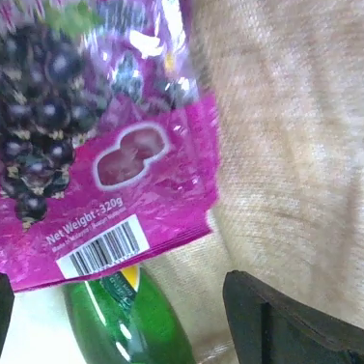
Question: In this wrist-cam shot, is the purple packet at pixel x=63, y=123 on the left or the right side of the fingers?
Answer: left

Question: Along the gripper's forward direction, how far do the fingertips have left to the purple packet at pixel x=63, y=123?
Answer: 5.3 centimetres

